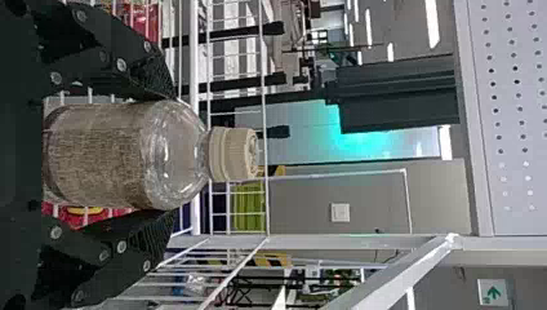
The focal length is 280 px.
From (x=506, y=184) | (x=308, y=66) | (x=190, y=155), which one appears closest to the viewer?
(x=190, y=155)

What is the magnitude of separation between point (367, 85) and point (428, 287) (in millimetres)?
2567

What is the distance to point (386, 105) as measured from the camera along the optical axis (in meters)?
1.280

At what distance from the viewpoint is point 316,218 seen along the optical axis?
189.3cm

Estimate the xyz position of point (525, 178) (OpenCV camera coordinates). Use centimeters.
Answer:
(27.7, 2.8, 31.0)

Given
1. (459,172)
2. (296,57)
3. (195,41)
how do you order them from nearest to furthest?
(195,41) → (459,172) → (296,57)

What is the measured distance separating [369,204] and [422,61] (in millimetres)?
945

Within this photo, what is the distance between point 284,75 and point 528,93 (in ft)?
4.346

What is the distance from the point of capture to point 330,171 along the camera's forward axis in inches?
76.57

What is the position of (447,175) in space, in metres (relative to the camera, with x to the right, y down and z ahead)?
(1.113, 0.139, 1.830)

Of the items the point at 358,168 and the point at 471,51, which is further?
the point at 358,168

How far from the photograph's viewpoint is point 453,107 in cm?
122.6

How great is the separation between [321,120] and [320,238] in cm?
174.1

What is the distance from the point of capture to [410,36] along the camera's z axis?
4.573 meters

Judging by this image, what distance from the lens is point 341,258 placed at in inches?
71.48

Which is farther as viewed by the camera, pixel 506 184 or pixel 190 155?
pixel 506 184

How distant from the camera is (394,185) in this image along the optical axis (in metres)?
1.824

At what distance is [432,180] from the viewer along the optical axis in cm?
184.0

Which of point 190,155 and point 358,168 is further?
point 358,168

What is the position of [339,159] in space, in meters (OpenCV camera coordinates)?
(0.433, 0.040, 1.954)

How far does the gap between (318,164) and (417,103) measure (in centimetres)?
86.5

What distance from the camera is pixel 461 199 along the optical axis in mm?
1790

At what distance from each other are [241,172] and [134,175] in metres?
0.055
